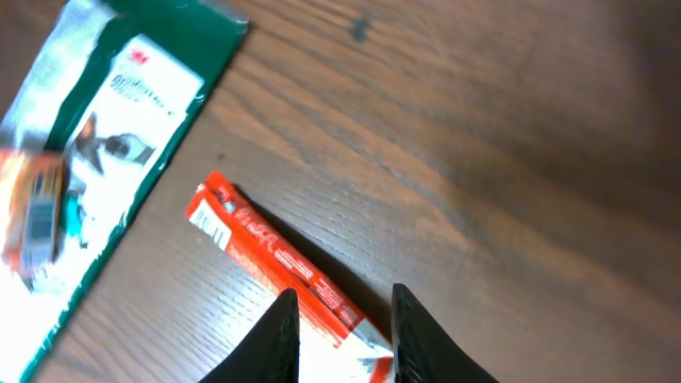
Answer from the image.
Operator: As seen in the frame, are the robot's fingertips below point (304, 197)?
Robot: Yes.
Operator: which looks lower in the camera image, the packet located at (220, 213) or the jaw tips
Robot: In the camera image, the jaw tips appear lower than the packet located at (220, 213).
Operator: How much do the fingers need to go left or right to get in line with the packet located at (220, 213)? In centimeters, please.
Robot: It comes to 7 cm to the left.
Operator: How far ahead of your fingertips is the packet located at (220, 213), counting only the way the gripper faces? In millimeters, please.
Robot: Still 102 mm.
